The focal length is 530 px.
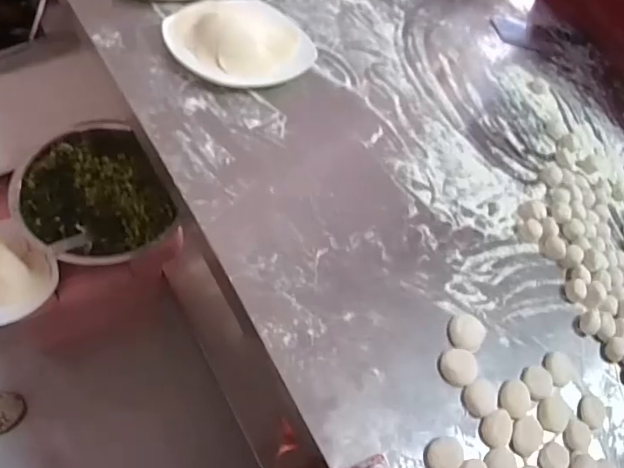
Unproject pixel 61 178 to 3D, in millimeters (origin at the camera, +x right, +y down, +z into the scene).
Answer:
(-397, -96, 786)

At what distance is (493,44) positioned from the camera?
0.846 meters

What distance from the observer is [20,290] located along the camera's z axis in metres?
0.684

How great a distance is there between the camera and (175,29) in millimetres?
621

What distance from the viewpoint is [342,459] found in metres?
0.416

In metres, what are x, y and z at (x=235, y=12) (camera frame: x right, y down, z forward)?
(-0.086, -0.289, 0.646)

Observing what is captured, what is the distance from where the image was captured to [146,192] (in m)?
0.779

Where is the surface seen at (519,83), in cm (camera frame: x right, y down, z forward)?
(34.6, -24.2, 79.6)

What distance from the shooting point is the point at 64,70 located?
0.958 meters

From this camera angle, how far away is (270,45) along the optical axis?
25.30 inches

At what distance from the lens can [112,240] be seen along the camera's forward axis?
0.765 m

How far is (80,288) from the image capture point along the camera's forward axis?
2.480 ft
